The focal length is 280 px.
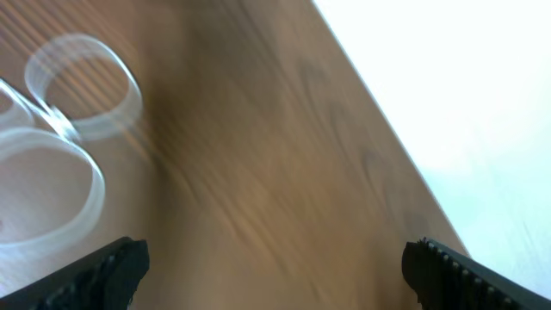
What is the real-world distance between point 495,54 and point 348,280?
40.7 cm

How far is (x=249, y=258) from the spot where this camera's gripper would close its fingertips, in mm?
297

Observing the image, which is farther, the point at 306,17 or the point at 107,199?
the point at 306,17

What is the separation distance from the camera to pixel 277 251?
1.311ft

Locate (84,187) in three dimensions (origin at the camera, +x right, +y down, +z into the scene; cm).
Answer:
(-18.5, 3.0, 26.6)

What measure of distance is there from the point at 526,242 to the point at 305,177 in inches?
22.13

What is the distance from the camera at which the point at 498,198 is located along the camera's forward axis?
1.817 ft

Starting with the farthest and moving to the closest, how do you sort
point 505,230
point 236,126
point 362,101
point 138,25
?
point 505,230 → point 362,101 → point 236,126 → point 138,25

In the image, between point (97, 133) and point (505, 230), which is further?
point (505, 230)

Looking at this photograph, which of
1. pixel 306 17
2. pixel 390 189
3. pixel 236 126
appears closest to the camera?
pixel 236 126

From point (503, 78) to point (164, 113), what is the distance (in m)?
0.446

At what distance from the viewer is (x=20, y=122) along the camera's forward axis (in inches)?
9.42

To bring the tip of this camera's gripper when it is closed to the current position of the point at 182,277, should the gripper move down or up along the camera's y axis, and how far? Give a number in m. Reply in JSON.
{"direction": "down", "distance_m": 0.106}

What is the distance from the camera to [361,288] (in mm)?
509

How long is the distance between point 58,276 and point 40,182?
9.46 inches

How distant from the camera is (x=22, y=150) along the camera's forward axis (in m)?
0.240

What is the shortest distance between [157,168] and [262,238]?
0.550 feet

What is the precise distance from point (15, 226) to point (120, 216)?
0.262 ft

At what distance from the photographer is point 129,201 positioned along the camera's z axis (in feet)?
0.946

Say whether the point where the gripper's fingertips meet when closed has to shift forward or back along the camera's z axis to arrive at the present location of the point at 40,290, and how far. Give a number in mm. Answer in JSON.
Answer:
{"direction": "back", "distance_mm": 35}

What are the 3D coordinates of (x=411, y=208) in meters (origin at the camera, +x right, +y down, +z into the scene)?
(0.296, 0.117, 0.613)

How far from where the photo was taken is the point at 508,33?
1.114ft

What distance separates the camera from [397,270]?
1.895ft

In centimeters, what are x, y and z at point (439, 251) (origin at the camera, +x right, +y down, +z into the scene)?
(4.8, 2.9, 8.2)

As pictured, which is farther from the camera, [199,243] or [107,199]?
[199,243]

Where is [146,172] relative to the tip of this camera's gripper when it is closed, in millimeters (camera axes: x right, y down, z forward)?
(-139, -15, 203)

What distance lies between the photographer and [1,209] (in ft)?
0.762
